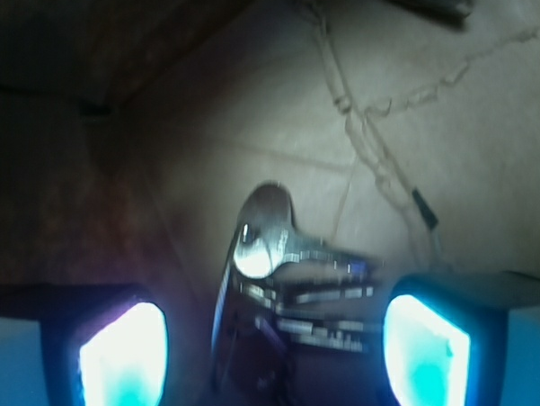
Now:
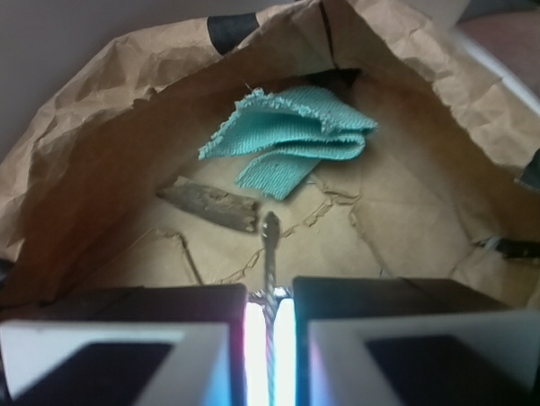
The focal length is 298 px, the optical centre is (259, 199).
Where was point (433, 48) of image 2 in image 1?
out of view
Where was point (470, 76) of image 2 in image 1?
out of view
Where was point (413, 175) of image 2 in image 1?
out of view
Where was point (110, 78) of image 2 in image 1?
out of view
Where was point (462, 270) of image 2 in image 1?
out of view
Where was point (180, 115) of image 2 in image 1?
out of view
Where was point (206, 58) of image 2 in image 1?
out of view
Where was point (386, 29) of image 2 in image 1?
out of view
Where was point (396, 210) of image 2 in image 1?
out of view
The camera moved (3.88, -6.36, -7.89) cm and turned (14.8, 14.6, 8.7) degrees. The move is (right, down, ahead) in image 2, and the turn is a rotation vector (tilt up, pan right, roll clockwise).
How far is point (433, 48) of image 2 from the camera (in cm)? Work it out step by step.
Match in image 1: out of view, so can't triangulate
Estimated depth ≈ 9.7 cm
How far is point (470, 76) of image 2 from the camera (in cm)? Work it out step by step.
Match in image 1: out of view, so can't triangulate
Estimated depth ≈ 9.8 cm
